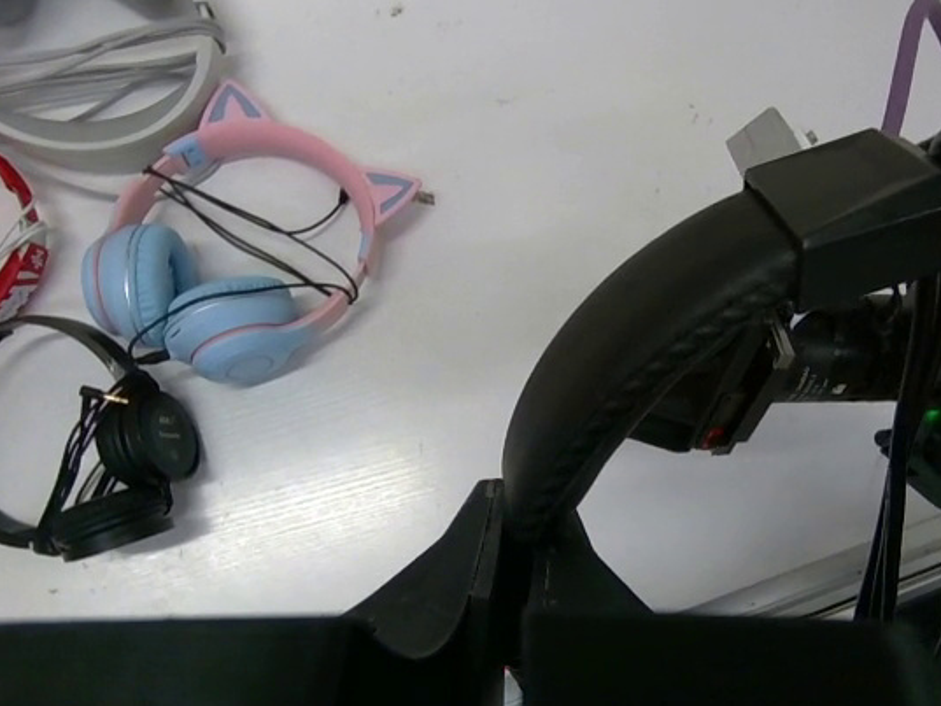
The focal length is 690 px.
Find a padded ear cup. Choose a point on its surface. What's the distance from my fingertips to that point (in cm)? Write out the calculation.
Where the fingertips would meet: pixel (527, 503), depth ≈ 14.9 cm
Padded ear cup: pixel (137, 267), depth ≈ 44.4 cm
Forward = object depth - fingertip depth = 44.4 - 14.9 = 29.5 cm
Right of the fingertips ≈ -26.6 cm
Down from the fingertips ≈ -12.0 cm
Distance = sqrt(forward^2 + right^2 + down^2) = sqrt(29.5^2 + (-26.6)^2 + (-12.0)^2) = 41.5 cm
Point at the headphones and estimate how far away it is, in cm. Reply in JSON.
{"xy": [148, 445], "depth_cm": 44.4}
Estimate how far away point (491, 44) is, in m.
0.59
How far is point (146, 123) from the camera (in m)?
0.49
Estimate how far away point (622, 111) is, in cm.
60.0
